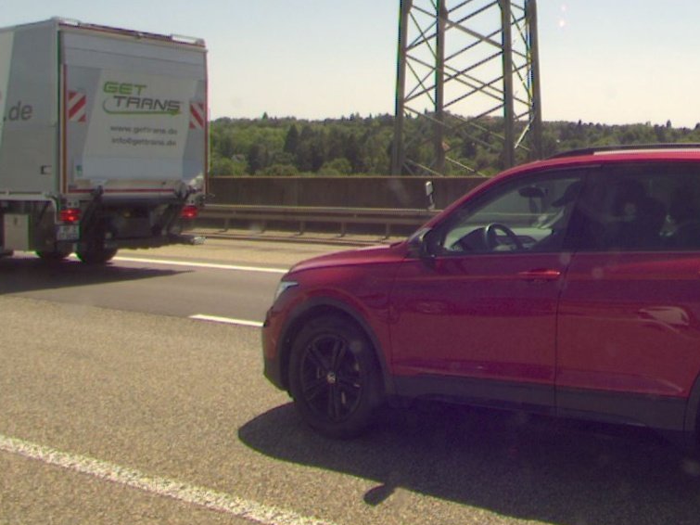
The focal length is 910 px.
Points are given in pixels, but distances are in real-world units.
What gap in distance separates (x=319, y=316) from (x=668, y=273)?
7.92ft

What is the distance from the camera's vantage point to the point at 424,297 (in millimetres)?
4926

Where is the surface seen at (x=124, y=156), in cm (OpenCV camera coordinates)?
(-331, -158, 1465)

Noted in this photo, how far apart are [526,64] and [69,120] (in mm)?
40198

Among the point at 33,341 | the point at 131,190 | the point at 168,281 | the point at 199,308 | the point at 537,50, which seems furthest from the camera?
the point at 537,50

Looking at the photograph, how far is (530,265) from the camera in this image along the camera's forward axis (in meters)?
4.52

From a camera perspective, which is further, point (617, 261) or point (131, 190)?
point (131, 190)

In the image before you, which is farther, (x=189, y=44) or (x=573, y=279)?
(x=189, y=44)

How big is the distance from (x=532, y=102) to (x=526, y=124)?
8.35 feet

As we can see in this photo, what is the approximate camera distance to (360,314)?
17.2 ft

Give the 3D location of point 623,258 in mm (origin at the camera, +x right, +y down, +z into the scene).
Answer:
(1288, -7, 4173)

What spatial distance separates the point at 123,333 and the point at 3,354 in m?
1.17

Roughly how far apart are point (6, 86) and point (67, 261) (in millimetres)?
3608

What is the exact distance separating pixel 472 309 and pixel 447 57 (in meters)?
49.6

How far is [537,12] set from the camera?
50.0m

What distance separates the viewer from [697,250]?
3993 millimetres

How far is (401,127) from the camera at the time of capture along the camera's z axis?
4803 cm

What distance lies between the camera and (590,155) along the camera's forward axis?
458cm

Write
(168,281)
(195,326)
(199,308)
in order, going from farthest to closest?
(168,281), (199,308), (195,326)

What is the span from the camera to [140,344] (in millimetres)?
8849

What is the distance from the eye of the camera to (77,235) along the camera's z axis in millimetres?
14450

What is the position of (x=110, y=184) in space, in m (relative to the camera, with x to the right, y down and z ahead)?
(-3.46, -1.16, 14.52)

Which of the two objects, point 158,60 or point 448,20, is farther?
point 448,20
